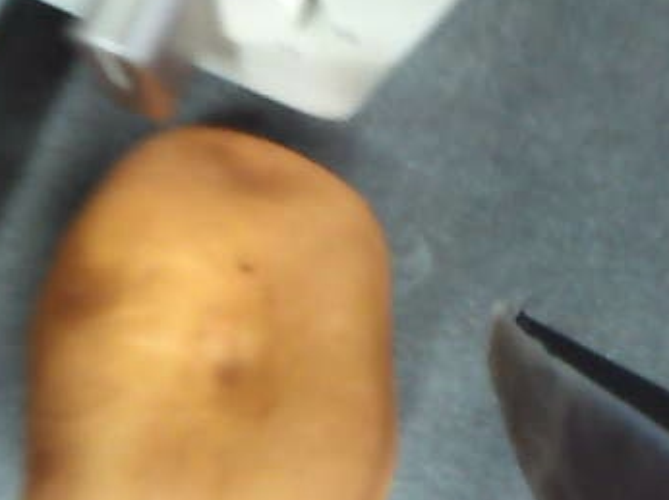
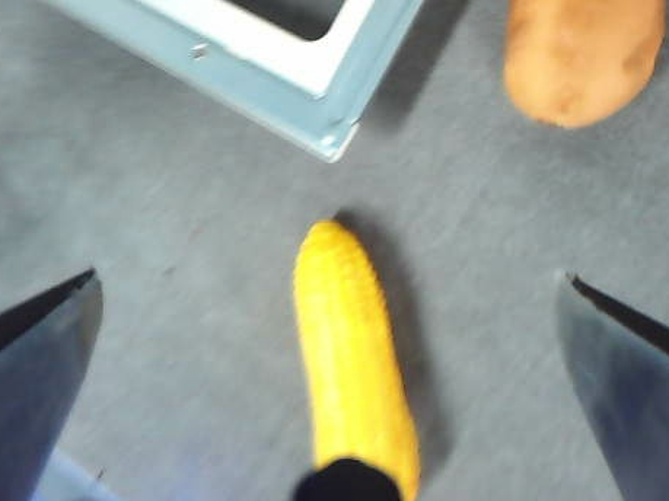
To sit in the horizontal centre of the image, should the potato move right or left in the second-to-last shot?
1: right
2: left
1
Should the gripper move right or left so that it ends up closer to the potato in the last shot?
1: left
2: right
2
